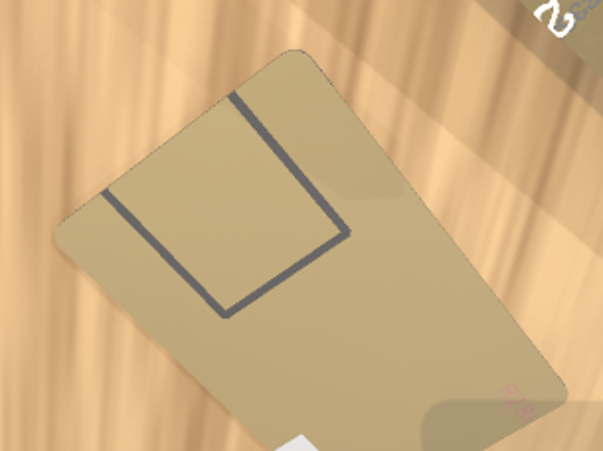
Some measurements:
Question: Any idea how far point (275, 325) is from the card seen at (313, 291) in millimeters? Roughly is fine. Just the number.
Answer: 10

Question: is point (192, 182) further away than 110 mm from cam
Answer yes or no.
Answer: Yes

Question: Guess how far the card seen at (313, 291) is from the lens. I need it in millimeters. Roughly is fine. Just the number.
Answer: 155

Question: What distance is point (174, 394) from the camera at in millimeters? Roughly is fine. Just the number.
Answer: 167

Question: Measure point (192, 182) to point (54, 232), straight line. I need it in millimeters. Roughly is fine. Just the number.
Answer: 26

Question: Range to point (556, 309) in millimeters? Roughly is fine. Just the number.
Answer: 157

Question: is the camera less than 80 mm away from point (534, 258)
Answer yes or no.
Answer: No

